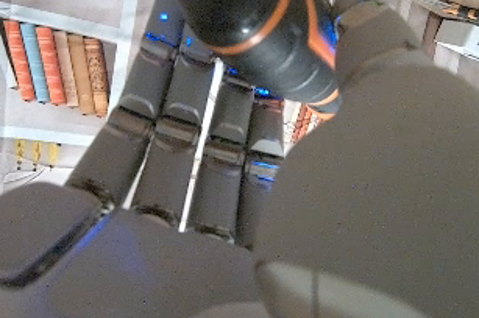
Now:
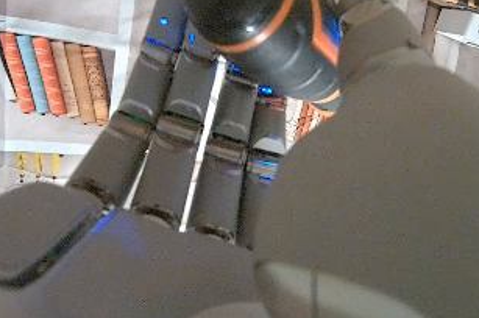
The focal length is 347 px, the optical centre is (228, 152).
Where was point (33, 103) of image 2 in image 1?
[34, 91]
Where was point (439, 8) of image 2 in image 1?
[440, 19]
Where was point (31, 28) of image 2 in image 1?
[35, 17]
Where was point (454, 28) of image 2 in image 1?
[454, 40]
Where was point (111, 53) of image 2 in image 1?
[113, 46]
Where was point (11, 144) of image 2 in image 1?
[10, 130]
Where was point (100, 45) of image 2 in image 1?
[103, 38]
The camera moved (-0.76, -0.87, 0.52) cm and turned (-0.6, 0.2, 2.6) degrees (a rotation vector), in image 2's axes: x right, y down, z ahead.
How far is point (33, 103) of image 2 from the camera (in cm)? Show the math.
Match in image 1: (34, 91)
Lens distortion: small, but non-square pixels can throw off triangulation
Depth by eye ~ 49.2 cm
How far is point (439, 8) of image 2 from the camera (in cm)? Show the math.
Match in image 1: (440, 19)
Lens distortion: small, but non-square pixels can throw off triangulation
Depth by eye ~ 71.0 cm
